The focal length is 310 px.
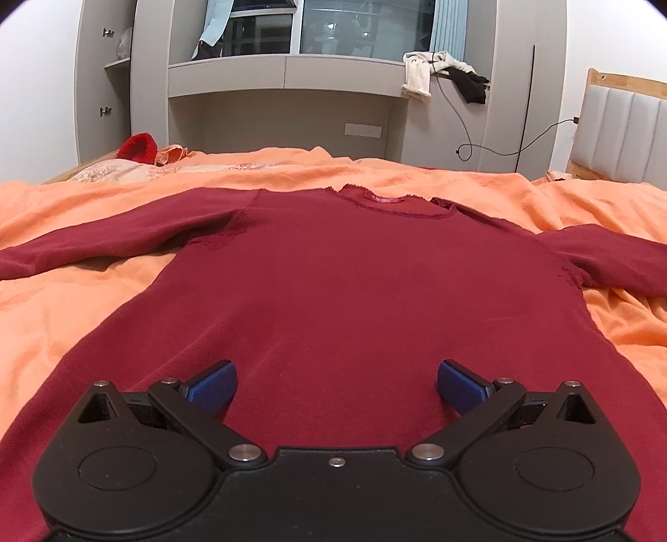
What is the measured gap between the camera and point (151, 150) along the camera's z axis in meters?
0.927

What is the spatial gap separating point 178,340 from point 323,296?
99 mm

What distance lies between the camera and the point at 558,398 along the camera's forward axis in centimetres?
7.7

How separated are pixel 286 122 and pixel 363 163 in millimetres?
1129

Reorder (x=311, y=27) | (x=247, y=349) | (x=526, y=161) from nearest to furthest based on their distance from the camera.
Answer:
(x=247, y=349), (x=526, y=161), (x=311, y=27)

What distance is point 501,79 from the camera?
4.133 ft

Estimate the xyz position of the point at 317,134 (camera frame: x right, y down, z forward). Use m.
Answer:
(-0.139, -1.011, 1.908)

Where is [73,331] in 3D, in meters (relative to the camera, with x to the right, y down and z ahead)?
(-0.176, 0.029, 0.152)

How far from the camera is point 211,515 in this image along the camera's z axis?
4.3cm

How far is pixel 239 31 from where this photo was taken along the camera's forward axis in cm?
160.5

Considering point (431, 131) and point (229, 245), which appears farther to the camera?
point (431, 131)

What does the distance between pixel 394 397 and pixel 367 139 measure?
2.075 meters

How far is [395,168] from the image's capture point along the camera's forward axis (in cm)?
101.5

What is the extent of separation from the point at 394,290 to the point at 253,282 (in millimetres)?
100

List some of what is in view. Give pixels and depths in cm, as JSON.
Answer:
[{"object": "orange bedsheet", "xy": [84, 300], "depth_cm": 18.3}, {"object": "dark red long-sleeved sweater", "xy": [342, 284], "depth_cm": 22.4}]

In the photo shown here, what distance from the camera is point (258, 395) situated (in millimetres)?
141

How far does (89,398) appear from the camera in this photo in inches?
2.81

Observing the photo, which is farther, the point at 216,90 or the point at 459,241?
the point at 216,90
